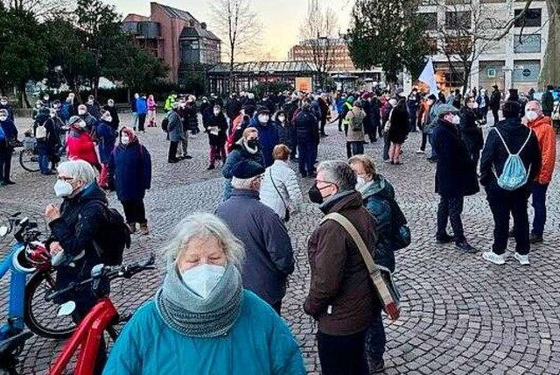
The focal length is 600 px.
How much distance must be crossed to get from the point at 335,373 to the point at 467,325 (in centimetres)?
241

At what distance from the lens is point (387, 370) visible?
497cm

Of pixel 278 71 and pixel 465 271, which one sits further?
pixel 278 71

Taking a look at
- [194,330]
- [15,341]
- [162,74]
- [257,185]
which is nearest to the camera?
[194,330]

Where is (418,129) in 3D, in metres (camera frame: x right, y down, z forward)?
(6.26, -2.63, 27.23)

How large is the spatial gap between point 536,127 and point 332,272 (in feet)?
18.4

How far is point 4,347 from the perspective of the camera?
10.5 feet

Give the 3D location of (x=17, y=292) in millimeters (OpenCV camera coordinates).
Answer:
(-2372, 947, 5461)

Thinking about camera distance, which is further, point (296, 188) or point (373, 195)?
point (296, 188)

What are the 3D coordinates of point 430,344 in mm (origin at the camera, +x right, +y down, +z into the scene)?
(1361, 1416, 5438)

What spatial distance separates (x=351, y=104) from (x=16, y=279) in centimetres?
1721

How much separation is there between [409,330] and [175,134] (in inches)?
520

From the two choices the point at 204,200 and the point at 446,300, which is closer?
the point at 446,300

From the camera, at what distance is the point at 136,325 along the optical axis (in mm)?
2314

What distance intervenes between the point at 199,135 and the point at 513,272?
21.8 meters

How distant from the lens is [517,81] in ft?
231

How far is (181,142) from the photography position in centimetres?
1912

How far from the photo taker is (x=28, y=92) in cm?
5031

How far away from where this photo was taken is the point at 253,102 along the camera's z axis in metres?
23.9

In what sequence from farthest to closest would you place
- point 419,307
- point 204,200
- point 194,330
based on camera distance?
point 204,200 → point 419,307 → point 194,330

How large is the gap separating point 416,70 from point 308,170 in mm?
33181

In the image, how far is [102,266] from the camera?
12.6ft

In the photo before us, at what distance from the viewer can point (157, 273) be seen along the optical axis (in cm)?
766
